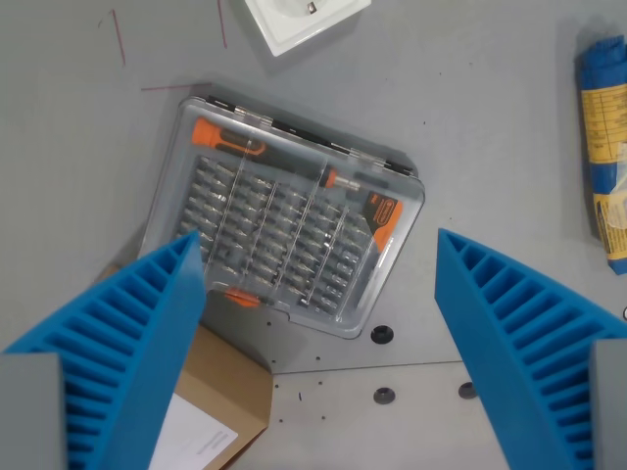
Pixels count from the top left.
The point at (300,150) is 2 cm above the table.
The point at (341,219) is 2 cm above the table.
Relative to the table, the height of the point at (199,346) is 3 cm.
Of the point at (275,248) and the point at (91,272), the point at (91,272) is lower.
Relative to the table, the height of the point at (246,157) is 2 cm.
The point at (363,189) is 2 cm above the table.
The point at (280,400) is 0 cm above the table.
